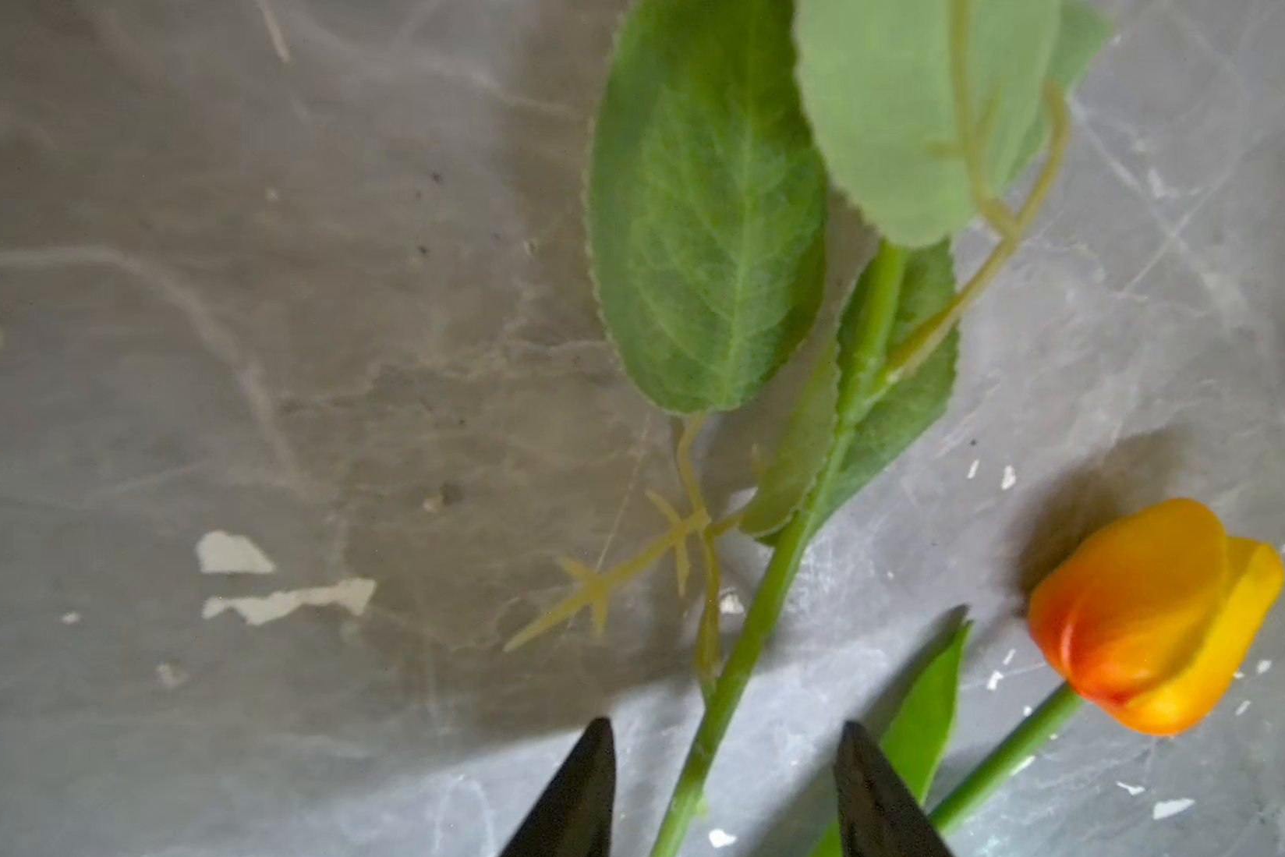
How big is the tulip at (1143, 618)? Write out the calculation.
True span ≈ 4.3 cm
Opposite edges: (1093, 701), (1209, 510)
Apparent span = √((1209 - 1093)² + (701 - 510)²) = 223 px
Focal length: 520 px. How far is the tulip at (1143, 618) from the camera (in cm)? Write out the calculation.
Depth = focal length × true span / apparent span = 520 × 4.3 / 223 = 10.0 cm
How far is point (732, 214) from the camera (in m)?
0.069
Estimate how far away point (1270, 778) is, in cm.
17.3
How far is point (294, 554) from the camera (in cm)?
8.2
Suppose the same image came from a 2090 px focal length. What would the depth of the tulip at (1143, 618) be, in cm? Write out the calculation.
Depth = focal length × true span / apparent span = 2090 × 4.3 / 223 = 40.3 cm
